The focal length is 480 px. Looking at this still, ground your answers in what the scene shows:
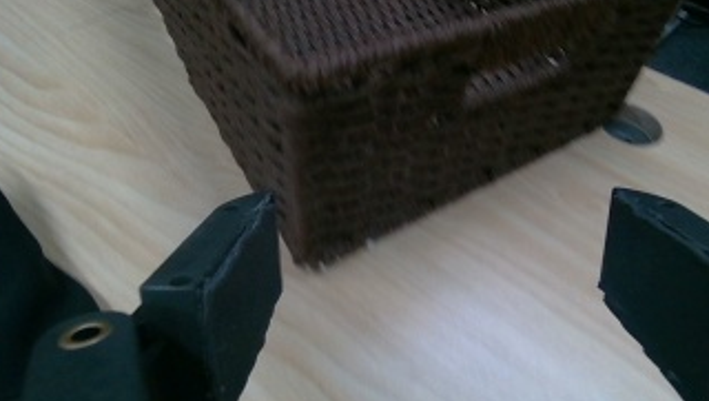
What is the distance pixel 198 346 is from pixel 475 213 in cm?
24.0

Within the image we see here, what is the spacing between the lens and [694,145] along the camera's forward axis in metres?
0.328

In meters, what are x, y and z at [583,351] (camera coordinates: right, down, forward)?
(0.115, 0.075, 0.232)

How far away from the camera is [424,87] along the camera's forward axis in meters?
0.204

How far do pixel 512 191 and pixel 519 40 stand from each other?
4.48 inches

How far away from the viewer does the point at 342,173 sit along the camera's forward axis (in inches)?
8.65

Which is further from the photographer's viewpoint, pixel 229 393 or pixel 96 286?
pixel 96 286

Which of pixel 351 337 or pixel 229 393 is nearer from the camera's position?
pixel 229 393

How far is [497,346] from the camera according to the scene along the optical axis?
0.235 metres

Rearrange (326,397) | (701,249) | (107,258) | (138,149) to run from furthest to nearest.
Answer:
(138,149) > (107,258) > (326,397) > (701,249)

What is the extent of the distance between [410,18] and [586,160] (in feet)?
0.660

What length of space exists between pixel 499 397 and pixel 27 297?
0.739ft

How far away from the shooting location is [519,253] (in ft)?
0.884

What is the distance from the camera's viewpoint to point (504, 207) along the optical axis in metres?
0.292

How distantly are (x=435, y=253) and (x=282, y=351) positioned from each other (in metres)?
0.096

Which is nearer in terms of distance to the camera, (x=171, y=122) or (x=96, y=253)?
(x=96, y=253)

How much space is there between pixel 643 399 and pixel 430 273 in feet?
0.386

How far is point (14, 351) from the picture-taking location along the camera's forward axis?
23.0cm

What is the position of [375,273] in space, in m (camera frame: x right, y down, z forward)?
(0.012, 0.039, 0.262)

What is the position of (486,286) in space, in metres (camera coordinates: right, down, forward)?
(0.071, 0.047, 0.256)

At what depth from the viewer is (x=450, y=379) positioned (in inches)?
8.85

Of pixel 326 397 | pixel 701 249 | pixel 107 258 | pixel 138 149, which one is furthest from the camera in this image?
pixel 138 149

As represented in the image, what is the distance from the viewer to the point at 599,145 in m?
0.327
